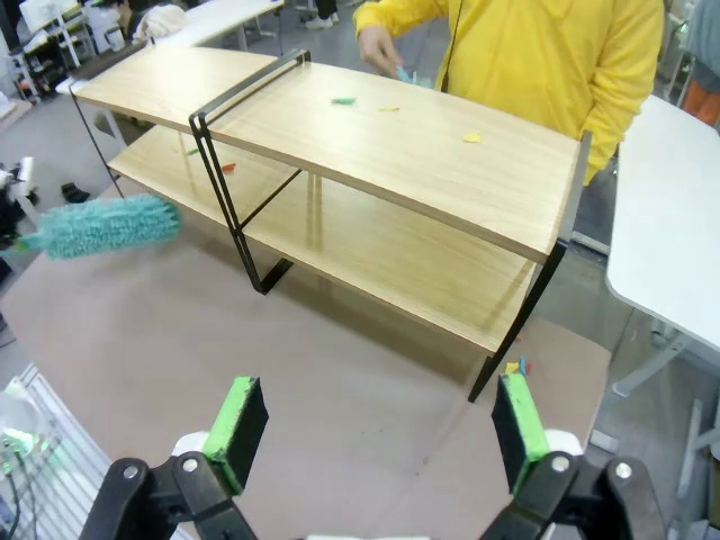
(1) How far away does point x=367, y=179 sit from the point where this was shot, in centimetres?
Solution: 35.0 cm
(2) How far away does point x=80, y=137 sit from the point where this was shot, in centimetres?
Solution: 252.5 cm
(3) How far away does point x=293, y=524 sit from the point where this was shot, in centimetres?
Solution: 47.8 cm
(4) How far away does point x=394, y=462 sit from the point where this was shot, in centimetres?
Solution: 51.4 cm
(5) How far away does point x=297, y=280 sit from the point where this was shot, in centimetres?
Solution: 72.2 cm
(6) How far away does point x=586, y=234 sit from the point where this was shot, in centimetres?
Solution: 168.9 cm
